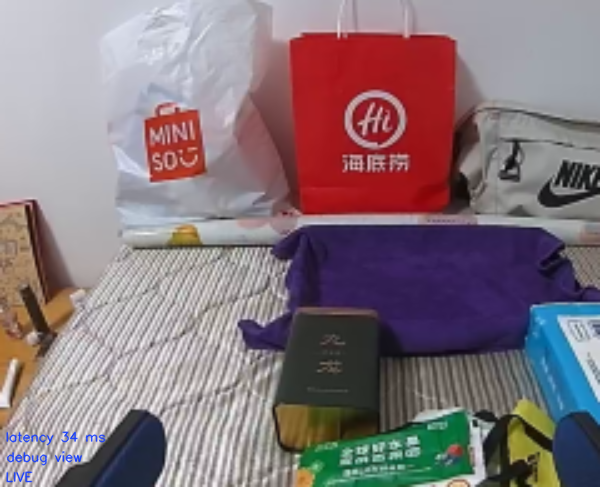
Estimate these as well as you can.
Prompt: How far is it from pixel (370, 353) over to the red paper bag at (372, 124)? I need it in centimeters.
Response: Approximately 37.5 cm

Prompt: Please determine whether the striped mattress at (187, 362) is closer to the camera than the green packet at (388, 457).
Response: No

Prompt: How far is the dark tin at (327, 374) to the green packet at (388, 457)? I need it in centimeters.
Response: Approximately 8.2 cm

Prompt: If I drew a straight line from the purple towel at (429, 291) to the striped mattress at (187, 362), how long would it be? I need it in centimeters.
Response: Approximately 28.7 cm

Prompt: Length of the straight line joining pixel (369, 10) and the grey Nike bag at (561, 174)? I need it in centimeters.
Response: Approximately 38.9 cm

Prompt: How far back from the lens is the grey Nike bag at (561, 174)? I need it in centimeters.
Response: Approximately 60.3 cm

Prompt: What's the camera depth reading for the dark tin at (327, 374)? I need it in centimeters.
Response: Approximately 34.6 cm

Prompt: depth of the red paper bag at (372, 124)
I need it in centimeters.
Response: Approximately 63.4 cm

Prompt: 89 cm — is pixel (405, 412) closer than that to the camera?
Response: Yes

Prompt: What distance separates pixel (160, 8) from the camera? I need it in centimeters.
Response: Approximately 56.4 cm

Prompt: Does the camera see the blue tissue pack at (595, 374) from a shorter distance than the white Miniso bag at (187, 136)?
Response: Yes

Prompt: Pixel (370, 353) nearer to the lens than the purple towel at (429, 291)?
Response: Yes

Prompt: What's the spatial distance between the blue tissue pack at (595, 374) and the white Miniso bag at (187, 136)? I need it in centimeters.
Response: Approximately 54.6 cm

